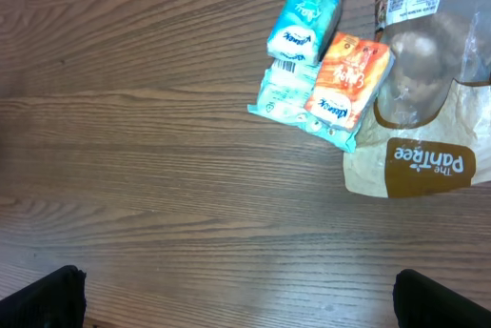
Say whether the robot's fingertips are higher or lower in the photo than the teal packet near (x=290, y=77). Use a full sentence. In the photo, the robot's fingertips appear lower than the teal packet near (x=290, y=77).
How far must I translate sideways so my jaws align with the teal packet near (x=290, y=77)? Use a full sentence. The side offset from the fingertips to the teal packet near (x=290, y=77) works out to 4.3cm to the right.
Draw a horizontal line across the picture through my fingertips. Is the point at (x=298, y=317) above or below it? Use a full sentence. In the picture, the point at (x=298, y=317) is below the fingertips.
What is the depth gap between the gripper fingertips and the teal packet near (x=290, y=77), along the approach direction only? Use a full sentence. The forward offset of the teal packet near (x=290, y=77) from the gripper's fingertips along the gripper's pointing direction is 25.3cm.
